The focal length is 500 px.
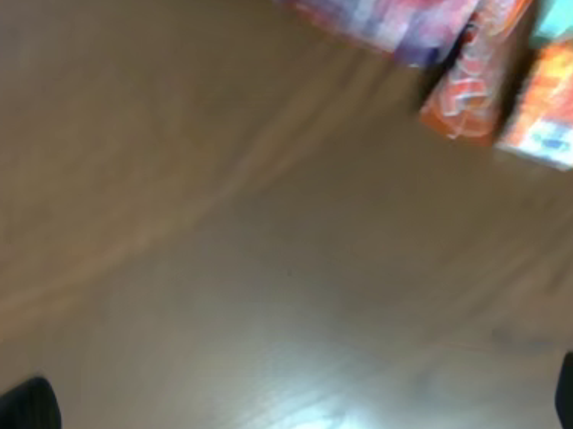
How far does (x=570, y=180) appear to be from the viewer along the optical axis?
352 millimetres

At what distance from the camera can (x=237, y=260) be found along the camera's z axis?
36.8cm

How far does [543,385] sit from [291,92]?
0.28 m

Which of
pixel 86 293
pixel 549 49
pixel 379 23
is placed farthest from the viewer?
pixel 86 293

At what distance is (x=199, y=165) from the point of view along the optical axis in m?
0.37

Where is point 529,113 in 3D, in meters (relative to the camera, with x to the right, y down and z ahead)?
(0.165, -0.068, 0.334)

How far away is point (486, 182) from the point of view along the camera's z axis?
14.02 inches

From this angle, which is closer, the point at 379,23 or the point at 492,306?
the point at 379,23

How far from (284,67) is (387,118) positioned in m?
0.08

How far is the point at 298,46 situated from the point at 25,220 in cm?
24.4

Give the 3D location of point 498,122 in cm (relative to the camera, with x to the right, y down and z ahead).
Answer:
(15.2, -6.6, 35.3)

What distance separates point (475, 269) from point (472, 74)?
5.41 inches

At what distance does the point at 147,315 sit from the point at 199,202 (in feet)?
0.31

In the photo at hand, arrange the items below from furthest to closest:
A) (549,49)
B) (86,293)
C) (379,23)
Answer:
(86,293)
(549,49)
(379,23)

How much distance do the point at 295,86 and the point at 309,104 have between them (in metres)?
0.02

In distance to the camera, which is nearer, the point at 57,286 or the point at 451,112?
the point at 451,112

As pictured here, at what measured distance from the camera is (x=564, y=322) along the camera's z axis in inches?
13.92

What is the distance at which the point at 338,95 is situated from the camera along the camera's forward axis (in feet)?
1.19

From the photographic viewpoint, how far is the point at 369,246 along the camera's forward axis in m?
0.36

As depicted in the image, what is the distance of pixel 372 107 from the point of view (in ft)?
1.18

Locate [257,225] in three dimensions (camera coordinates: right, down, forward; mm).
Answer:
(-21, 8, 367)

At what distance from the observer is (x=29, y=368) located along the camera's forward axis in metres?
0.38

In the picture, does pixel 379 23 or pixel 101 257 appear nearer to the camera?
pixel 379 23
